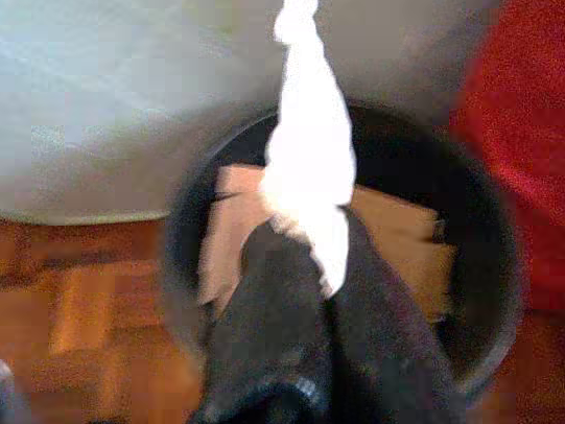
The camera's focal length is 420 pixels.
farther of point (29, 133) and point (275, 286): Point (29, 133)
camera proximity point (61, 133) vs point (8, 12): Point (8, 12)
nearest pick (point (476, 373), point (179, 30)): Point (476, 373)
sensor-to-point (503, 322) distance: 306 mm
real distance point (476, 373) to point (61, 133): 505 mm
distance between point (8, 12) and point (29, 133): 179 mm
